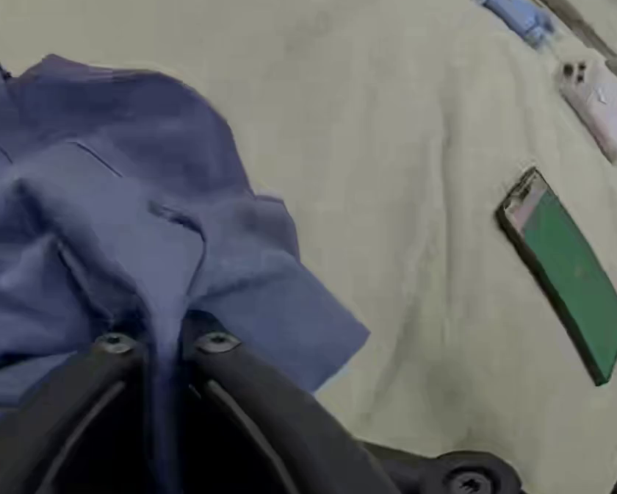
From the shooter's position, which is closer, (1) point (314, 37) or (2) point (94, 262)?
(2) point (94, 262)

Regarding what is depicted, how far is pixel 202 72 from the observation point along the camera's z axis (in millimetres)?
236

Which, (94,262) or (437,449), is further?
(437,449)

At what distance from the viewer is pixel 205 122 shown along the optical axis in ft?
0.558

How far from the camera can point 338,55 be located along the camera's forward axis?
0.293m

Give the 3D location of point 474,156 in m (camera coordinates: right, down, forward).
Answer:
(0.127, -0.059, 0.304)

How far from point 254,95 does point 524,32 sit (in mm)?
433

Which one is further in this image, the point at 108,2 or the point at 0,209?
the point at 108,2

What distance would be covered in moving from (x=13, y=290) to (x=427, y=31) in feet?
1.305

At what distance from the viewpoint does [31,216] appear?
0.405ft

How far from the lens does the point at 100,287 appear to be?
12.1 cm

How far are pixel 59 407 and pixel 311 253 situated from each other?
0.154 metres

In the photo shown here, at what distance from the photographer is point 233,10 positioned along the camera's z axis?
0.899ft

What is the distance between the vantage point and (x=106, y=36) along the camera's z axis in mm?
219

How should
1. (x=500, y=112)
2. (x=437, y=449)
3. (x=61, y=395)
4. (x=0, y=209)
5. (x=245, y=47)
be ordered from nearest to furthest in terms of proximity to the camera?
(x=61, y=395), (x=0, y=209), (x=437, y=449), (x=245, y=47), (x=500, y=112)

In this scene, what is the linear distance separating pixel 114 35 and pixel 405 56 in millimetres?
235

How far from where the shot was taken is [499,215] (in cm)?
28.4

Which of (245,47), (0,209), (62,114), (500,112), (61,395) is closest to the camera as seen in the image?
(61,395)

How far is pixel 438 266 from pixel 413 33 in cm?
22.8

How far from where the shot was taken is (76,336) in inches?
4.84

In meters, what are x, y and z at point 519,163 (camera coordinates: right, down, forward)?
(0.178, -0.055, 0.326)

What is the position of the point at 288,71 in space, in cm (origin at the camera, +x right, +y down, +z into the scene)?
(-1.0, -11.5, 26.4)

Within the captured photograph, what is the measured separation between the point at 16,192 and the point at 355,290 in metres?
0.162
